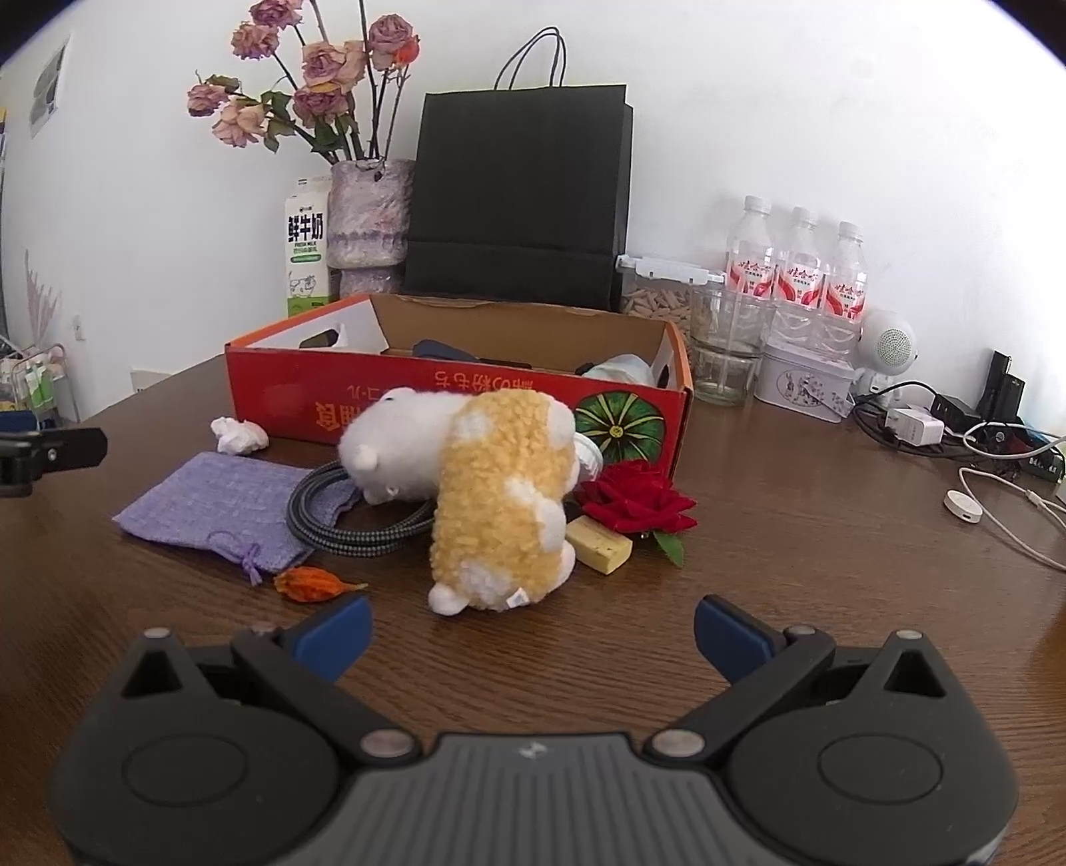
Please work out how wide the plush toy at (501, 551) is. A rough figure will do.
52mm.
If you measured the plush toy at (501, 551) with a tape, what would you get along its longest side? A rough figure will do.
97mm.
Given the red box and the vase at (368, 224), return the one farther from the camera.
The vase.
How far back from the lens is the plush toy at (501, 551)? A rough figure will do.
185mm.
